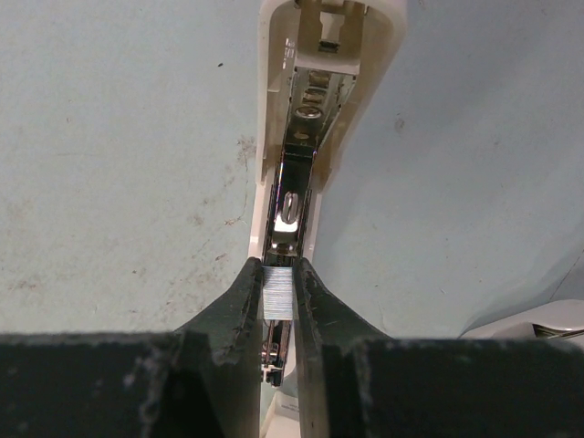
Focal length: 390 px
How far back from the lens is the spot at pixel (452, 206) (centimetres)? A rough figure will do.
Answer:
19 centimetres
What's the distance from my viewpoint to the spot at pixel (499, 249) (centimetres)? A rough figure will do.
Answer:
19 centimetres
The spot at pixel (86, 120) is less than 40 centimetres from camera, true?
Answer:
yes
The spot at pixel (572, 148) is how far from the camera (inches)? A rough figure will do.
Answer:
7 inches
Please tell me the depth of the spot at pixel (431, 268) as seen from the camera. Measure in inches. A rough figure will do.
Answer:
8 inches
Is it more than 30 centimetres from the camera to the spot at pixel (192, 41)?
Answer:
no
